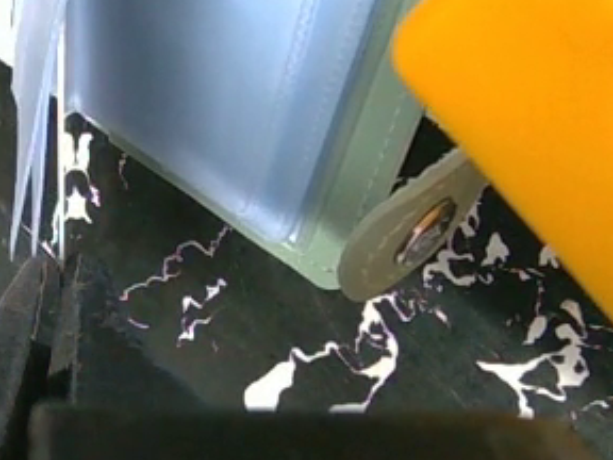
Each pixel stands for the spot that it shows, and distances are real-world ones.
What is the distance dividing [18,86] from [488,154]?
0.542 feet

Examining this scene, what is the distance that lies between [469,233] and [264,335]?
5.7 cm

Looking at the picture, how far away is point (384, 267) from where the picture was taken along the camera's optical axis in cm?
16.3

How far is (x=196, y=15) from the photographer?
0.525 feet

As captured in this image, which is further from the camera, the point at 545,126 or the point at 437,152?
the point at 437,152

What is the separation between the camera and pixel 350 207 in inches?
6.40

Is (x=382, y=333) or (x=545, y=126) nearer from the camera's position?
(x=545, y=126)

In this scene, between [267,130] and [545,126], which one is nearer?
[545,126]

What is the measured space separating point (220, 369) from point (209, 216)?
1.54 inches

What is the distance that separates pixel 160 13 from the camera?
0.165 metres

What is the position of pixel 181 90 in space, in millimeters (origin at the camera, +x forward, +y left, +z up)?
(170, 23, 26)

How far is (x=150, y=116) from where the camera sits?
179 millimetres

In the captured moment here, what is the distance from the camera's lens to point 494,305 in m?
0.160

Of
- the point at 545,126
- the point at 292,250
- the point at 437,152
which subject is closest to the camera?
the point at 545,126

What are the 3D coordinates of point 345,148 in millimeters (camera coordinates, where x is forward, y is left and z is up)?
(157, -6, 14)

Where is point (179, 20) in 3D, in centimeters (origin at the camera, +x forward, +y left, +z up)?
(16.3, 2.3, 3.8)

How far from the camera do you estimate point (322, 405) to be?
195mm

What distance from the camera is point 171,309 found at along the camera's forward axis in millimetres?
211

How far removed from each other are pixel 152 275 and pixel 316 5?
3.45 inches

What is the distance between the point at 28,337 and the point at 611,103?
0.236ft

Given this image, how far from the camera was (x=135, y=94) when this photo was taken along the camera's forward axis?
17.9cm

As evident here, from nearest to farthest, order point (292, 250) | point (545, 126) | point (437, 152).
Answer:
point (545, 126) → point (437, 152) → point (292, 250)

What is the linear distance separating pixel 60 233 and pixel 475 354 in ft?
0.355
